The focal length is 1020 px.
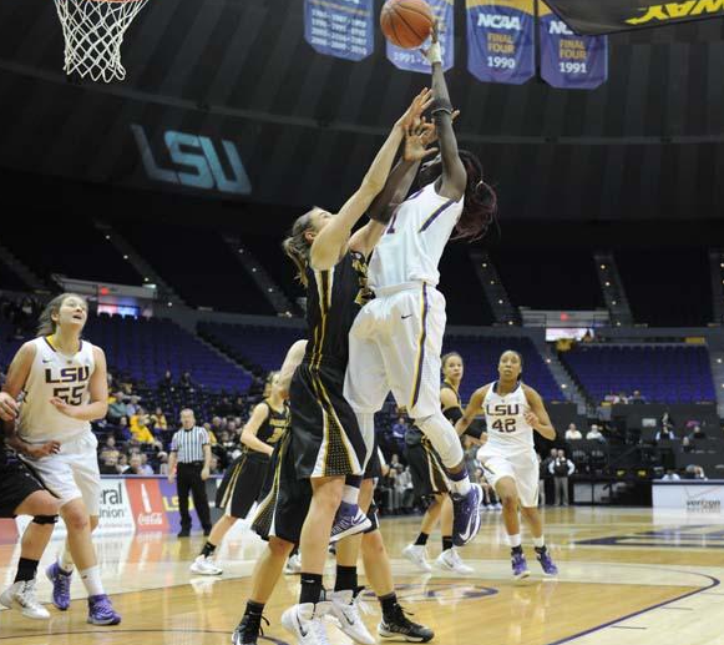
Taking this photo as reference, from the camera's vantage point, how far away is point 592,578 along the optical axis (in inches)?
321

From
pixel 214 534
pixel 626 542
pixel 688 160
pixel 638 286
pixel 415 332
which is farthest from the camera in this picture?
pixel 638 286

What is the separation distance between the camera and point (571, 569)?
9.00 meters

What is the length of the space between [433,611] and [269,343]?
2650cm

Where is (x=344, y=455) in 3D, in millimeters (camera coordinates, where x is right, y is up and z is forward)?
(-80, -613, 4667)

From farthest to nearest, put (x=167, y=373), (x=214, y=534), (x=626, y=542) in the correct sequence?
1. (x=167, y=373)
2. (x=626, y=542)
3. (x=214, y=534)

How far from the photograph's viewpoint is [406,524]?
17224mm

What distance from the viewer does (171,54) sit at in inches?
1008

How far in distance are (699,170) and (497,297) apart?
9582 millimetres

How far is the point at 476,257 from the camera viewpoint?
37.0m

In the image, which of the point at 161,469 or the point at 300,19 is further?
the point at 300,19

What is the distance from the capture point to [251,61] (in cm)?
2679

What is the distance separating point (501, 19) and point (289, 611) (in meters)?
20.1

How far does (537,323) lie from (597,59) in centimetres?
1599

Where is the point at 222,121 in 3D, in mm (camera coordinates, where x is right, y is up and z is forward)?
(-3826, 5500, 27791)

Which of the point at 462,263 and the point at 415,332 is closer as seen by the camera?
the point at 415,332

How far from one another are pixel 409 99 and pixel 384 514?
12.9m

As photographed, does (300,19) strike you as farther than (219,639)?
Yes

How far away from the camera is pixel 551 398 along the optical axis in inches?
1308

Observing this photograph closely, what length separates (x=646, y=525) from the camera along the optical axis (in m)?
16.5

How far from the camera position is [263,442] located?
31.4 feet

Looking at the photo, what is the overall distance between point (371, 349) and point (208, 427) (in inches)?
643

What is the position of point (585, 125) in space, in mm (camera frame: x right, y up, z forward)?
(6510, 5746, 29606)
